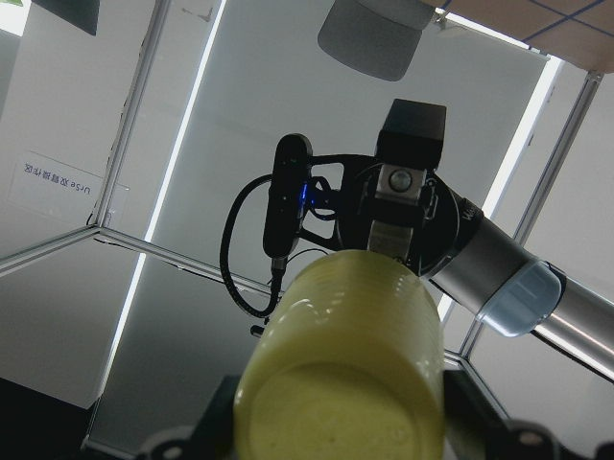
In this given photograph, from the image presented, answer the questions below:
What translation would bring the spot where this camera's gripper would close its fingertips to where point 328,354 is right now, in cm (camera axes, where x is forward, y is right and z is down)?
(-4.1, -0.7, -2.4)

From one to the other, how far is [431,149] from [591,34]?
1.103 metres

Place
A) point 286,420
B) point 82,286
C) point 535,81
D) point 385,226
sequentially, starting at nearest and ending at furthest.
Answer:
point 286,420 < point 385,226 < point 535,81 < point 82,286

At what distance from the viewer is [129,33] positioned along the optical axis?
2280 mm

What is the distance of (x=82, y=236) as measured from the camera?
1178 millimetres

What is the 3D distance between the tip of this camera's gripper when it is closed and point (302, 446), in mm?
41

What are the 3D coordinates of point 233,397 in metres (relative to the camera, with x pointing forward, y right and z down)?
(0.133, -0.023, 0.050)

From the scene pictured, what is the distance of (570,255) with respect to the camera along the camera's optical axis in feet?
7.856

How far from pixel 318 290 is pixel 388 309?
2.5 cm

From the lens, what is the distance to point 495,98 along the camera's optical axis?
7.563 ft

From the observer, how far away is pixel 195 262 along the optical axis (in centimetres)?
130.0

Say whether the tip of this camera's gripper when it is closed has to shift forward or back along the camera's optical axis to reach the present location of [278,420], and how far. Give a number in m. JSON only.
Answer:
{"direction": "back", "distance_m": 0.038}

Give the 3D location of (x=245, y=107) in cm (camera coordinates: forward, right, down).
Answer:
(237.2, -34.0, -65.1)

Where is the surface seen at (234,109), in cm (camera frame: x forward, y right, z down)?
(237.6, -39.6, -64.2)

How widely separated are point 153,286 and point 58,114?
105.0 centimetres

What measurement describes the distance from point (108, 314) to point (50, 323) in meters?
0.356

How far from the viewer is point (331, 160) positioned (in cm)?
32.1

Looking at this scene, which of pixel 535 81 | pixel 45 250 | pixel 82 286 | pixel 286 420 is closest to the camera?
pixel 286 420

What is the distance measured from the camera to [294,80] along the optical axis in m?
2.338

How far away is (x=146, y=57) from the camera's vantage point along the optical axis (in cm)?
118.6

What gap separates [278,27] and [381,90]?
0.619m

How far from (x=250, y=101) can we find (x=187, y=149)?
1.413ft

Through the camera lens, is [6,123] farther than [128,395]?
No

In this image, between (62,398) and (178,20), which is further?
(62,398)

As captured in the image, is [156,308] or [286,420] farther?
[156,308]

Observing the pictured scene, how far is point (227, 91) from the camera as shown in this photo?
92.83 inches

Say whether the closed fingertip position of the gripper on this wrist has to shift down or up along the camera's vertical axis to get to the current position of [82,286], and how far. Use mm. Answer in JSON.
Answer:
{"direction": "down", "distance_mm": 261}
